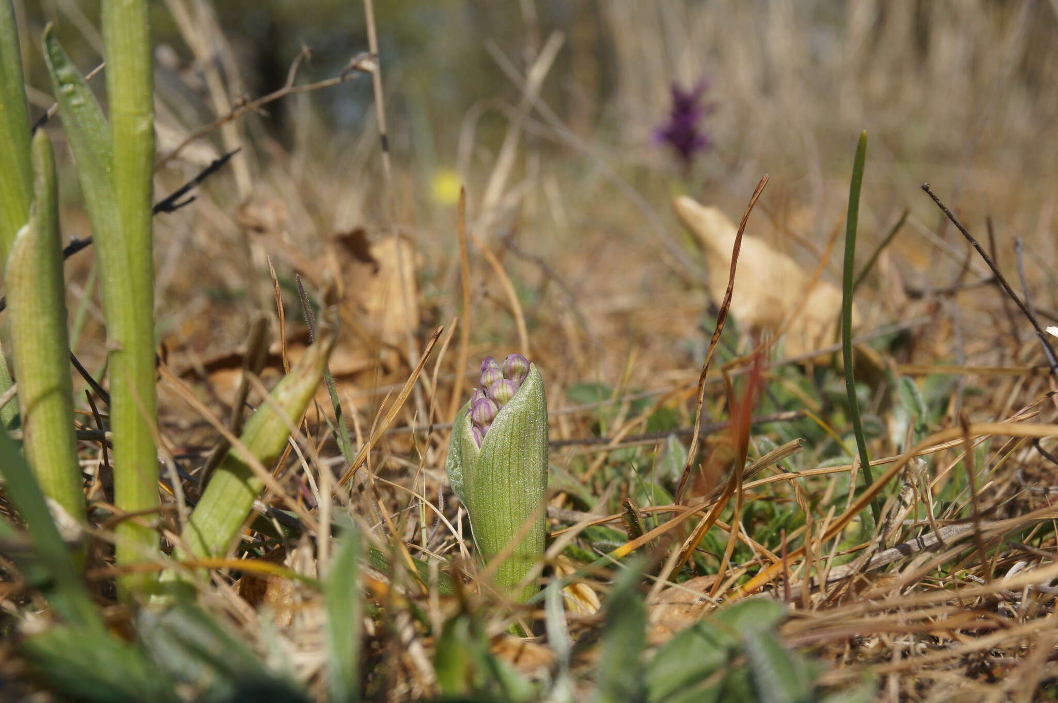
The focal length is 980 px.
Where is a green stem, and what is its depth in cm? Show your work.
Position in the image: (848, 318)
Endpoints: (860, 134), (876, 521)
Apparent size = sqrt((876 - 860)^2 + (521 - 134)^2) = 387 px
Actual size: about 7.2 cm
Distance from the camera = focal length * actual size / apparent size = 980 * 7.2 / 387 = 18.2 cm
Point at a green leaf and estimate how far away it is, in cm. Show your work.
Position in the image: (42, 343)
Endpoints: (0, 0), (72, 516)
Apparent size = sqrt((72 - 0)^2 + (516 - 0)^2) = 521 px
Actual size: about 8.9 cm
Distance from the camera = focal length * actual size / apparent size = 980 * 8.9 / 521 = 16.7 cm
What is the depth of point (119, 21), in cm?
16.1
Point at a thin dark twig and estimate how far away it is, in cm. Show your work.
Position in the image: (714, 342)
Endpoints: (676, 503), (765, 173)
Apparent size = sqrt((765 - 676)^2 + (503 - 173)^2) = 342 px
Actual size: about 6.9 cm
Distance from the camera = focal length * actual size / apparent size = 980 * 6.9 / 342 = 19.8 cm
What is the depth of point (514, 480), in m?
0.19
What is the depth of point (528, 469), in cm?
18.8
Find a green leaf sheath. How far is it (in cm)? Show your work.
Position in the image: (120, 250)
Endpoints: (107, 4), (141, 583)
Apparent size = sqrt((141 - 107)^2 + (583 - 4)^2) = 580 px
Actual size: about 9.9 cm
Distance from the camera = focal length * actual size / apparent size = 980 * 9.9 / 580 = 16.7 cm
